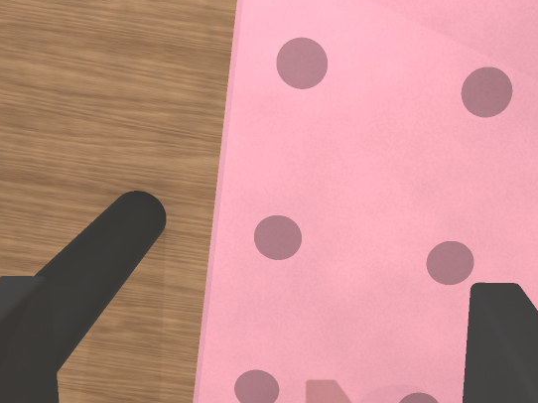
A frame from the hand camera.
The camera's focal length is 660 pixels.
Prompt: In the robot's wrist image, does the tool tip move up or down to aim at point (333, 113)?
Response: Up

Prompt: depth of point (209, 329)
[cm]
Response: 20.2 cm

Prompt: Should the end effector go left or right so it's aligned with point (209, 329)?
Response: Left

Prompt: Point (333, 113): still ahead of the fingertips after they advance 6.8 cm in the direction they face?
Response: Yes

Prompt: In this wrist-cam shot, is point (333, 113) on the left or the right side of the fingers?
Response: Right

